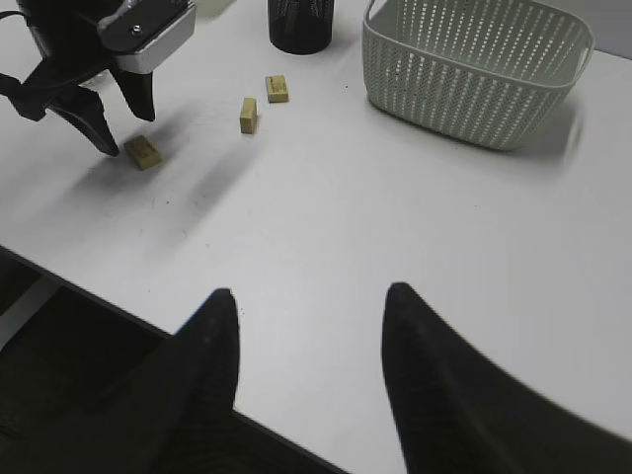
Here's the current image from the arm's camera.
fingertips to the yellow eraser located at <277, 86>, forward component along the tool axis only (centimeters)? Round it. I'd say 44 centimeters.
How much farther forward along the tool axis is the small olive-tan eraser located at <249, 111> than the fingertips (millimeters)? 384 millimeters.
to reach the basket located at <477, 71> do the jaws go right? yes
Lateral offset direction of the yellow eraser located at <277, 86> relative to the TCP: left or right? My answer: left.
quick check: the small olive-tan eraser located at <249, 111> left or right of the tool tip It's left for the small olive-tan eraser located at <249, 111>.
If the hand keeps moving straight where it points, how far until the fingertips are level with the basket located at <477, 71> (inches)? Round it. Close to 13 inches.
